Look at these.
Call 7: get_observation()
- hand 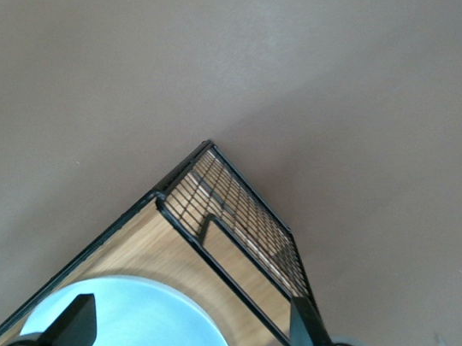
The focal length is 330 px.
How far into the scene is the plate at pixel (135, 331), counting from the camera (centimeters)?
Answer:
26.2 centimetres
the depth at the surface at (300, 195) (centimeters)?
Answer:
40.6 centimetres
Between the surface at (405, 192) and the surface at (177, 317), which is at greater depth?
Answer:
the surface at (405, 192)
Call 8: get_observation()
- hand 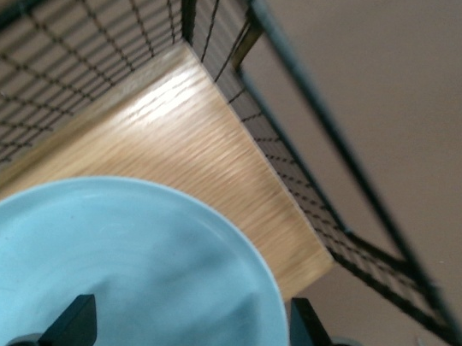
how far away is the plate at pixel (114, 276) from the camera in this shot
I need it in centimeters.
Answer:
16.7 centimetres
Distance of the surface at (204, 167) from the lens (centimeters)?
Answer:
18.0 centimetres
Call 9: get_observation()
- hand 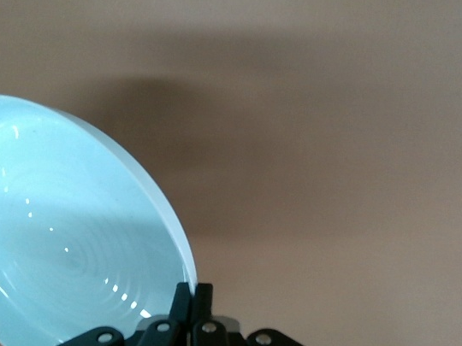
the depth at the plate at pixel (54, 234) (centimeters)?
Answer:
17.7 centimetres
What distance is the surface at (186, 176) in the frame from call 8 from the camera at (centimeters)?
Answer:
17.9 centimetres
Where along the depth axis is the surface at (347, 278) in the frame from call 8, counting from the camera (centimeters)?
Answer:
37.5 centimetres
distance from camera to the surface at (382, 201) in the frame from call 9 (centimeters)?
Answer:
43.8 centimetres
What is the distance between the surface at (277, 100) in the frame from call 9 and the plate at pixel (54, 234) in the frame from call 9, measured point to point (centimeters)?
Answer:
26.5 centimetres
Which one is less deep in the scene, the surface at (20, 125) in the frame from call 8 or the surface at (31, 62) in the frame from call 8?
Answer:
the surface at (31, 62) in the frame from call 8
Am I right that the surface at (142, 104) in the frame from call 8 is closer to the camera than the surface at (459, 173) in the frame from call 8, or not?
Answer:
yes
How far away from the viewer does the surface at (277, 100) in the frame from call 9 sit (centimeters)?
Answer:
36.7 centimetres
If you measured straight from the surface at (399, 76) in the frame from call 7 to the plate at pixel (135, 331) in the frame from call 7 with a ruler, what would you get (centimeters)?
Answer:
37.0 centimetres
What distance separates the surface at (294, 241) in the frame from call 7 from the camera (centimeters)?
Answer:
39.9 centimetres
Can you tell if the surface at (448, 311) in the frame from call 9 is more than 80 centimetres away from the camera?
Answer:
no
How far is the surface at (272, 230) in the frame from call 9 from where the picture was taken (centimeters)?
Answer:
44.7 centimetres
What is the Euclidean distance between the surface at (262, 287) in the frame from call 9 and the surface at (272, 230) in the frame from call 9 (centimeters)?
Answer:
10.7 centimetres
